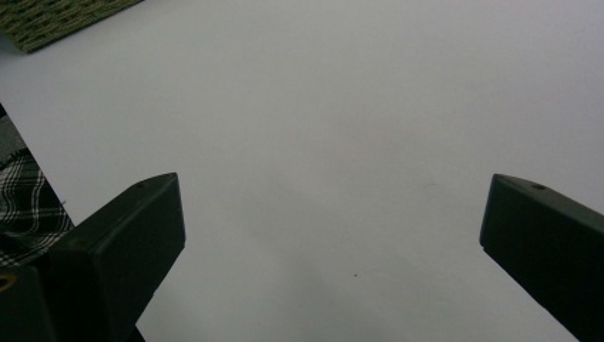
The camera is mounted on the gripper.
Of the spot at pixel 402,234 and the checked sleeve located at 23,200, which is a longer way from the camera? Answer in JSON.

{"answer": "checked sleeve located at 23,200"}

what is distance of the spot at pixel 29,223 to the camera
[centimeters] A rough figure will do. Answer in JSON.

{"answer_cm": 32}

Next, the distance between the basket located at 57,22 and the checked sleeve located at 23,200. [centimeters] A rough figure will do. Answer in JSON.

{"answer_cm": 20}

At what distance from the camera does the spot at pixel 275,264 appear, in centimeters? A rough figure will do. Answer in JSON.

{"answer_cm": 19}

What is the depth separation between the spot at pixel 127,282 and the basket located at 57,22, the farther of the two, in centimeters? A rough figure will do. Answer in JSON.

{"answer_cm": 28}

